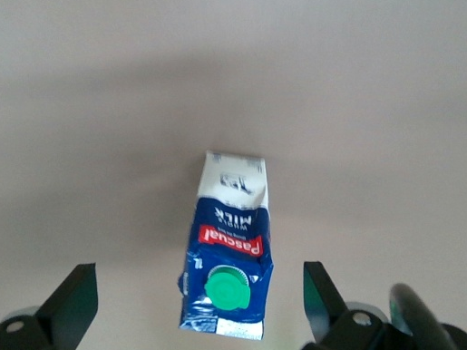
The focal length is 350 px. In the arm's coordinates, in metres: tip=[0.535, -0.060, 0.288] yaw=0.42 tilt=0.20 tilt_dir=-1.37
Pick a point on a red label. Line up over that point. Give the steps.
Red label: at (209, 236)
Where the gripper would land: (222, 118)
Offset right in the picture: about -0.006 m
Offset up in the picture: about -0.070 m
Picture right, in the arm's axes = (cos(yaw), sin(yaw)) = (cos(0.42), sin(0.42)) = (0.913, 0.408)
Picture up, in the arm's axes = (-sin(yaw), cos(yaw)) = (-0.408, 0.913)
Move = offset right * picture right + offset up * picture up = -0.006 * (0.913, 0.408) + (-0.070) * (-0.408, 0.913) = (0.023, -0.066) m
Target = tip + move = (0.535, -0.060) + (0.023, -0.066) = (0.558, -0.126) m
Length of the move = sqrt(0.023^2 + (-0.066)^2) = 0.070 m
Lined up already (within 0.02 m)? 0.070 >= 0.02, so no
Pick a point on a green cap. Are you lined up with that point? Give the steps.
Green cap: at (228, 290)
Where the gripper would land: (222, 118)
Offset right in the picture: about 0.012 m
Offset up in the picture: about -0.094 m
Picture right, in the arm's axes = (cos(yaw), sin(yaw)) = (cos(0.42), sin(0.42)) = (0.913, 0.408)
Picture up, in the arm's axes = (-sin(yaw), cos(yaw)) = (-0.408, 0.913)
Move = offset right * picture right + offset up * picture up = 0.012 * (0.913, 0.408) + (-0.094) * (-0.408, 0.913) = (0.049, -0.081) m
Target = tip + move = (0.535, -0.060) + (0.049, -0.081) = (0.584, -0.141) m
Length of the move = sqrt(0.049^2 + (-0.081)^2) = 0.095 m
Lined up (within 0.02 m)? 0.095 >= 0.02, so no
